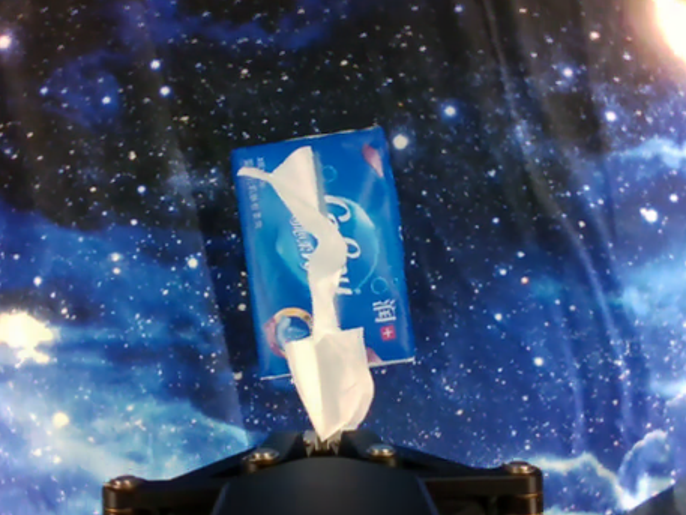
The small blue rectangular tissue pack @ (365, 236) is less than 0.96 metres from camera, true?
Yes.
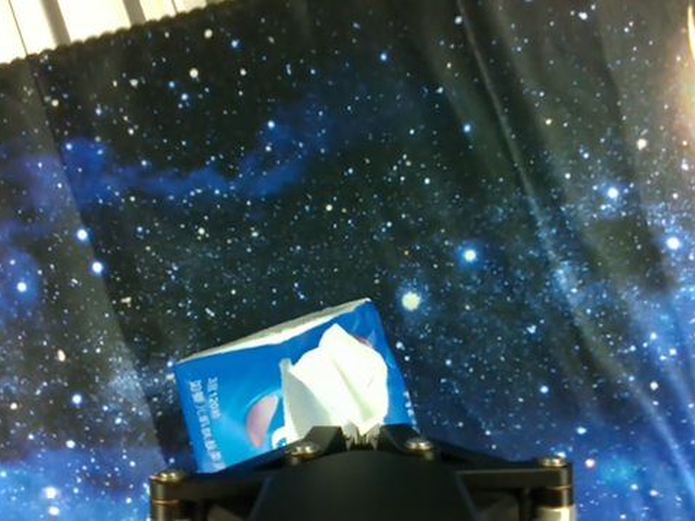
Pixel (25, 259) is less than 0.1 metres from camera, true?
No.
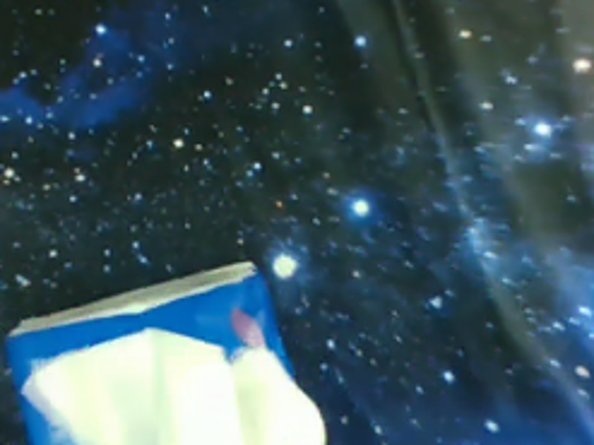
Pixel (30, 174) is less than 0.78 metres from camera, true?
Yes.
